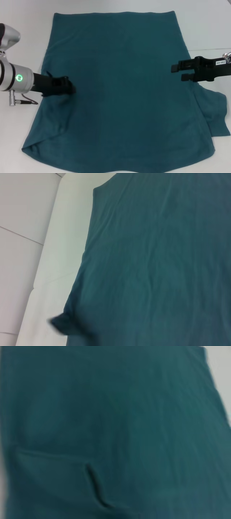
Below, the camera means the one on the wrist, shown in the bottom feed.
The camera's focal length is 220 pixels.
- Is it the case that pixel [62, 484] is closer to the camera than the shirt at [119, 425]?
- Yes.
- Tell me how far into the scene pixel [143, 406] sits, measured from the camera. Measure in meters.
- 0.366 meters.
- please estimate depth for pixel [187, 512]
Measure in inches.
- 12.6 inches.
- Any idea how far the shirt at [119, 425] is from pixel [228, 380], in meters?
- 0.516 meters.
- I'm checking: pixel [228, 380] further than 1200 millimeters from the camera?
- No.
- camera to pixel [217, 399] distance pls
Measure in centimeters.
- 54.3 centimeters.
